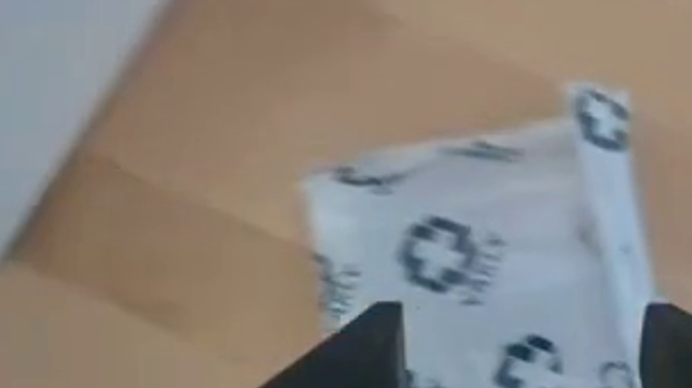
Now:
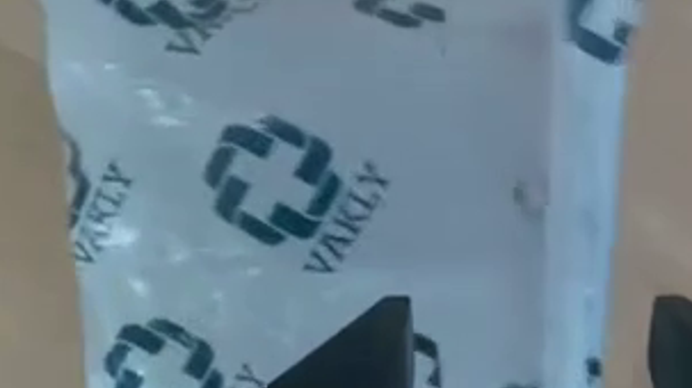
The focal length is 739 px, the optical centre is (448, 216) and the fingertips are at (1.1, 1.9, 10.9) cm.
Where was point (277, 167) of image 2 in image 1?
[439, 246]
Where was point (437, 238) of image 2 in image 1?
[540, 271]
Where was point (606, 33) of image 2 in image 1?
[608, 136]
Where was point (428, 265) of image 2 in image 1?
[538, 290]
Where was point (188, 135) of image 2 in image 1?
[389, 238]
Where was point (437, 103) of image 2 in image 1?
[526, 194]
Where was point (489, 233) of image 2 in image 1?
[570, 264]
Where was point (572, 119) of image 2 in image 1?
[602, 186]
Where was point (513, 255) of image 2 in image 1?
[588, 275]
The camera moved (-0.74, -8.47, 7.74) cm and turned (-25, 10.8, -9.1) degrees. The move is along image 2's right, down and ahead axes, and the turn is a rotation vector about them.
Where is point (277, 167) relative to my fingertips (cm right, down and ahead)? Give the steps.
Same point in image 1: (439, 246)
Lens distortion: small
Corrected for the turn = (439, 246) rotated by (25, -10.8, 9.1) degrees = (312, -110)
Disparity in y = -110 − 167 = -277 px
Pixels from centre = -110 − 216 = -326 px
Depth = (focal length × move down − pixels from centre × move ahead) / disparity = (739 × (-8.47) − (-326) × 7.74) / (-277) = (-6259.33 − (-2523.24)) / (-277) = -3736.09 / (-277) = 13.5 cm
Right of the camera = (x − centre x) × depth / focal length = (277 − 448) × 13.5 / 739 = -3.1 cm
Down from the camera = (y − centre y) × depth / focal length = (167 − 216) × 13.5 / 739 = -0.9 cm
From the fingertips = (right, down, depth) − fingertips = (-3.1, -0.9, 13.5) − (1.1, 1.9, 10.9) = (-4.2, -2.8, 2.6) cm
Is that point where the fingertips would close? no
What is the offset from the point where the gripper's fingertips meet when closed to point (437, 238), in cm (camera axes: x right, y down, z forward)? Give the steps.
Same point in image 1: (540, 271)
Lens distortion: small
Corrected for the turn = (540, 271) rotated by (25, -10.8, 9.1) degrees = (417, -59)
Disparity in y = -59 − 238 = -297 px
Pixels from centre = -59 − 216 = -275 px
Depth = (focal length × move down − pixels from centre × move ahead) / disparity = (739 × (-8.47) − (-275) × 7.74) / (-297) = (-6259.33 − (-2128.5)) / (-297) = -4130.83 / (-297) = 13.9 cm
Right of the camera = (x − centre x) × depth / focal length = (437 − 448) × 13.9 / 739 = -0.2 cm
Down from the camera = (y − centre y) × depth / focal length = (238 − 216) × 13.9 / 739 = 0.4 cm
From the fingertips = (right, down, depth) − fingertips = (-0.2, 0.4, 13.9) − (1.1, 1.9, 10.9) = (-1.3, -1.5, 3.0) cm
Is that point where the fingertips would close? no
